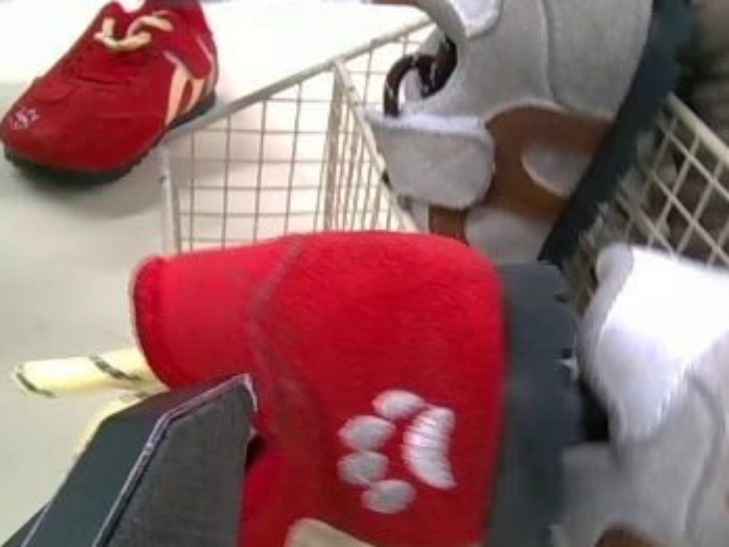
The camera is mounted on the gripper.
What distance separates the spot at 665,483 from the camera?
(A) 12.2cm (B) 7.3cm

(A)

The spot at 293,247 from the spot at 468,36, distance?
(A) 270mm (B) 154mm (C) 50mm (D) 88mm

(D)

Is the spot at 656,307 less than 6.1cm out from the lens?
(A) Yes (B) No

(B)

